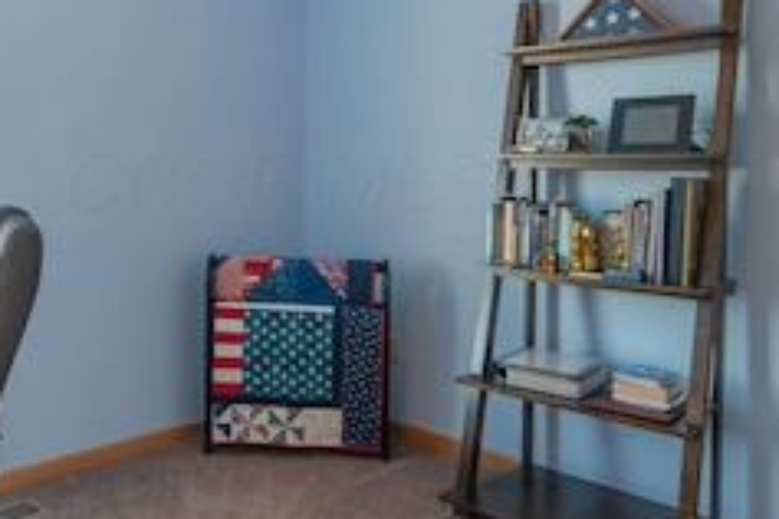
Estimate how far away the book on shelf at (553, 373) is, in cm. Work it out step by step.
Opposite edges: (497, 364), (608, 381)
Physical size: about 36.5 cm
Size in the image = sqrt((608 - 497)^2 + (381 - 364)^2) = 112 px
Focal length: about 780 px
Depth = focal length * physical size / size in the image = 780 * 36.5 / 112 = 254.2 cm
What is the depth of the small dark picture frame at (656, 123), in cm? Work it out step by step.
Opposite edges: (609, 123), (694, 123)
Physical size: about 27.6 cm
Size in the image = 694 - 609 = 85 px
Depth = focal length * physical size / size in the image = 780 * 27.6 / 85 = 253.3 cm
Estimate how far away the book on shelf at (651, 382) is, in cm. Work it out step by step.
Opposite edges: (610, 382), (684, 386)
Physical size: about 22.9 cm
Size in the image = sqrt((684 - 610)^2 + (386 - 382)^2) = 74 px
Depth = focal length * physical size / size in the image = 780 * 22.9 / 74 = 241.4 cm
